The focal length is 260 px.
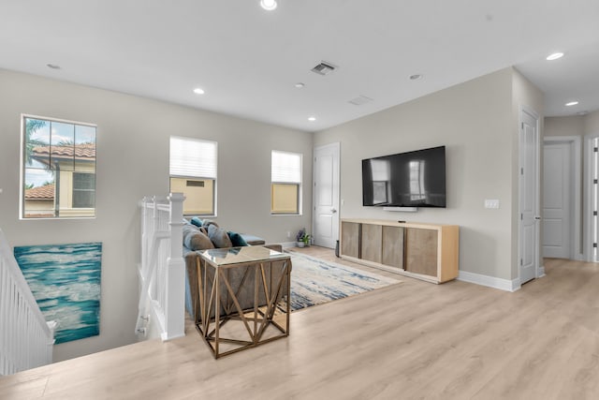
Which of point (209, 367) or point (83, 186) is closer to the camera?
point (209, 367)

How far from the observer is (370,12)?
2404mm

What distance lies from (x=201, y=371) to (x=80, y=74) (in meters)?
4.26

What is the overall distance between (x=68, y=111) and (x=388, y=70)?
4678 mm

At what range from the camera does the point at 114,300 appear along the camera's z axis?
4227mm

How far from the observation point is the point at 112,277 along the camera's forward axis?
4.24 metres

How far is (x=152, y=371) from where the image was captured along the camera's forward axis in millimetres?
1660

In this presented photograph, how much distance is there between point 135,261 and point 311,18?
442 cm

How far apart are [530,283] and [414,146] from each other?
2.48 m

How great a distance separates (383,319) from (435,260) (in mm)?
1553

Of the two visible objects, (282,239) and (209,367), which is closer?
(209,367)

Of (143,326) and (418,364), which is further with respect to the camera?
(143,326)

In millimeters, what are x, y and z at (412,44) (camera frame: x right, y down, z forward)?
(1224, -1686, 2869)

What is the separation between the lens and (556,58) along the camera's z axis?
3.10 m

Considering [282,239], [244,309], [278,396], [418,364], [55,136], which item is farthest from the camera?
[282,239]

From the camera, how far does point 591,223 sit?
188 inches

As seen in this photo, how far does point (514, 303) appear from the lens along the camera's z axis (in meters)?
2.82

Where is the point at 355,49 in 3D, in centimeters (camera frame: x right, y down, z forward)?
(63, -170, 298)

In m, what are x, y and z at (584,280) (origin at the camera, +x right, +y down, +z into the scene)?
(3.94, 1.11, 3.66)

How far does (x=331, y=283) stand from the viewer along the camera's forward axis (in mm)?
3500

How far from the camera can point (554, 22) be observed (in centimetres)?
249

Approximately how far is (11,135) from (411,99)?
593 centimetres

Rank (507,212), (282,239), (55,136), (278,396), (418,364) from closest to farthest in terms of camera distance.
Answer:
(278,396) → (418,364) → (507,212) → (55,136) → (282,239)
